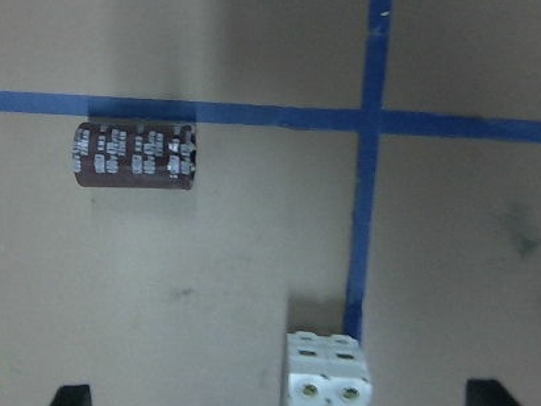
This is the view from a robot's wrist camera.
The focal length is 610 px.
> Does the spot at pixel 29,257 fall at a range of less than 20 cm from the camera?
no
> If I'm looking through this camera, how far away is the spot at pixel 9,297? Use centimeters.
30.4
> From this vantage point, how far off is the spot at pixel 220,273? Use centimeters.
30.3
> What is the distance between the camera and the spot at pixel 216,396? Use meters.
0.319
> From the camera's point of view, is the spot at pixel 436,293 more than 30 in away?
no
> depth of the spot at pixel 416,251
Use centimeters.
30.1
